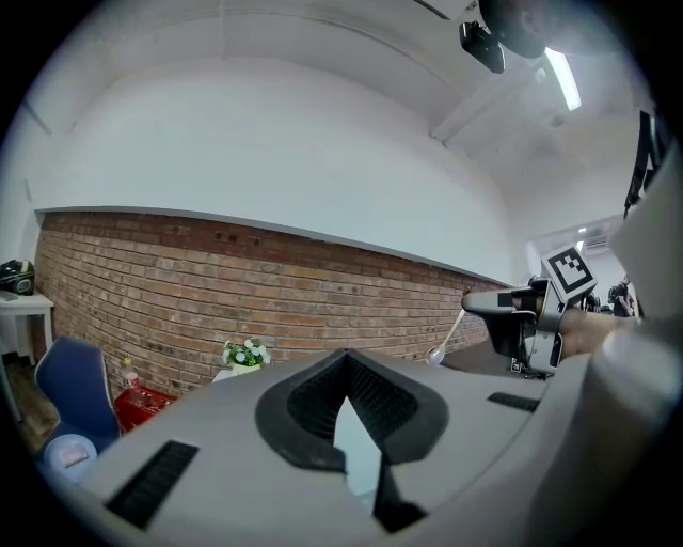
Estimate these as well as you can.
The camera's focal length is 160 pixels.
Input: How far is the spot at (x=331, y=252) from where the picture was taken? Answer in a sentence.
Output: The spot at (x=331, y=252) sits 83.5 cm from the camera.
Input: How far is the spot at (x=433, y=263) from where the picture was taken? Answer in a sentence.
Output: The spot at (x=433, y=263) sits 97.1 cm from the camera.
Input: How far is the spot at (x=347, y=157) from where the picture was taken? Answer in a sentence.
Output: The spot at (x=347, y=157) sits 78.0 cm from the camera.
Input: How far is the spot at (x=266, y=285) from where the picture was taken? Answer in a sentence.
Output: The spot at (x=266, y=285) sits 70.8 cm from the camera.
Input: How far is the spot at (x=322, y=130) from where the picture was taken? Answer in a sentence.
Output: The spot at (x=322, y=130) sits 74.9 cm from the camera.
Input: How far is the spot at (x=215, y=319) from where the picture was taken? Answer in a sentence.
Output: The spot at (x=215, y=319) sits 60.6 cm from the camera.
